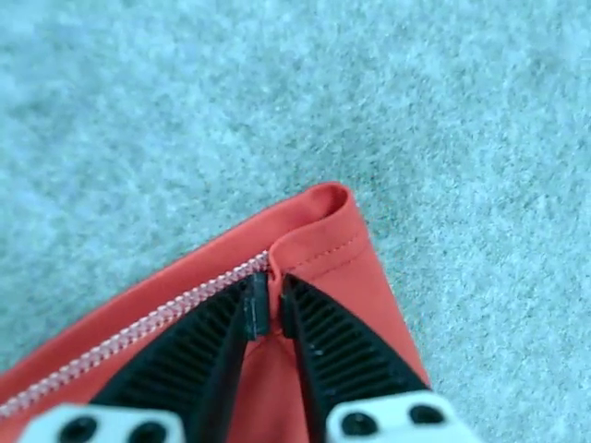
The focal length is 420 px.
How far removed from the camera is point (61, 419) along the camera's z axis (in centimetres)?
7.2

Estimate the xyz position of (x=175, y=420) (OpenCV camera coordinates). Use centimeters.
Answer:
(-1.9, 3.5, 7.3)

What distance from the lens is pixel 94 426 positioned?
7.3 centimetres

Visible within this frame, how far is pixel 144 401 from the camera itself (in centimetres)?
8.1

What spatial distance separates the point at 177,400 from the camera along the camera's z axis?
0.08 m

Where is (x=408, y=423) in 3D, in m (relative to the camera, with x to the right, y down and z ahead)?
(0.021, 0.036, 0.073)

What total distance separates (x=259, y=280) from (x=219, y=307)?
19mm

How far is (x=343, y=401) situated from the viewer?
81 millimetres

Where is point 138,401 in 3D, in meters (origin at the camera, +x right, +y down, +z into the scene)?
(-0.028, 0.035, 0.081)

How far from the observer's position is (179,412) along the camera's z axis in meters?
0.08

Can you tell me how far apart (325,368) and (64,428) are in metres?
0.05

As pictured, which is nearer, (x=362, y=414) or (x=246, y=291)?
(x=362, y=414)

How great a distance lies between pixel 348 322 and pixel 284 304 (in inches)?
0.83

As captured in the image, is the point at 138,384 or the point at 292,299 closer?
the point at 138,384

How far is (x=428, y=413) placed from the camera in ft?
0.25

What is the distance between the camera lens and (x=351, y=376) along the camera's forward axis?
0.288ft

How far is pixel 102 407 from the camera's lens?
3.04 inches

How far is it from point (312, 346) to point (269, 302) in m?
0.03

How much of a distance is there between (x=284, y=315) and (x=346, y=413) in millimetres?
45
